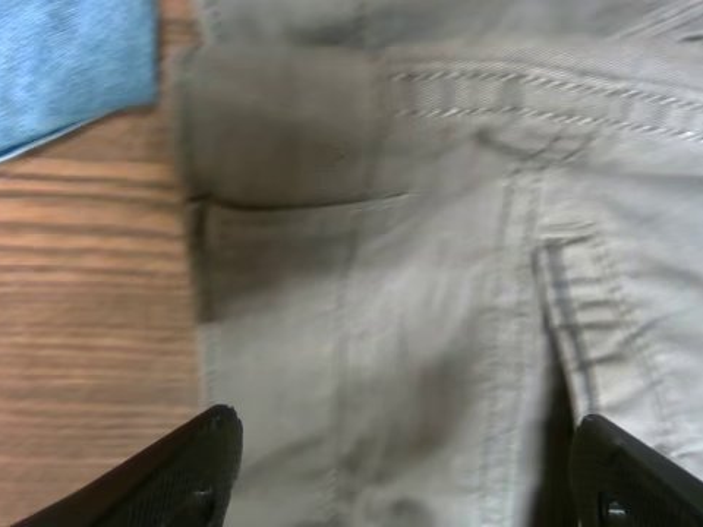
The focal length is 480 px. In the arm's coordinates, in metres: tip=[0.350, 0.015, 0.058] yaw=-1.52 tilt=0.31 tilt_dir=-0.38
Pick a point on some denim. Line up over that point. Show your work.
Denim: pixel (46, 60)
Going straight down, the gripper lands at: (380, 324)
Offset right in the picture ≈ -0.086 m
Offset up in the picture ≈ 0.078 m
Picture right, in the arm's axes = (cos(yaw), sin(yaw)) = (cos(-1.52), sin(-1.52)) = (0.051, -0.999)
Picture up, in the arm's axes = (-sin(yaw), cos(yaw)) = (0.999, 0.051)
Move = offset right × picture right + offset up × picture up = -0.086 × (0.051, -0.999) + 0.078 × (0.999, 0.051) = (0.074, 0.090) m
Target = tip + move = (0.350, 0.015) + (0.074, 0.090) = (0.424, 0.105) m
Distance to move = √(0.074² + 0.090²) = 0.117 m
Lined up before the move (within 0.02 m)? 0.117 ≥ 0.02, so no
